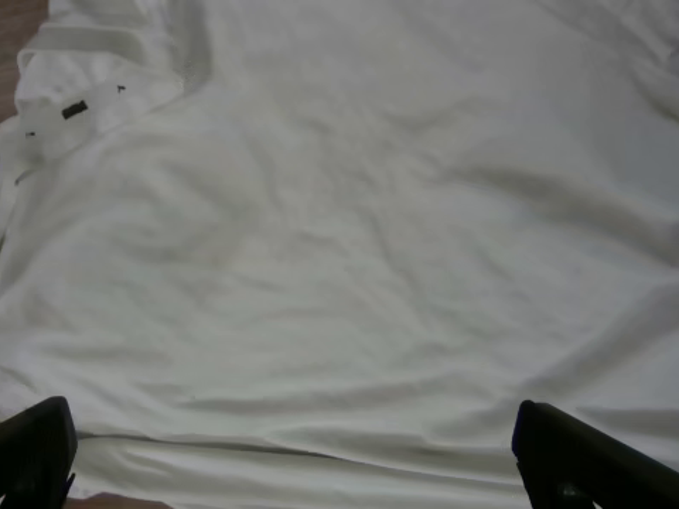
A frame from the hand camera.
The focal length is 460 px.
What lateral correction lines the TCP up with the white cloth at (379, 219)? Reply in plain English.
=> Close to 3.7 cm right.
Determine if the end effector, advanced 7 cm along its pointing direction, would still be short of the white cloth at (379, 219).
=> Yes.
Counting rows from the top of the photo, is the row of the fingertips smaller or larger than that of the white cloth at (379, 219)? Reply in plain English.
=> The row number is larger for the fingertips.
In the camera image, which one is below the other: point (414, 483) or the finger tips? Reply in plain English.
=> Point (414, 483) appears below the finger tips in the camera image.
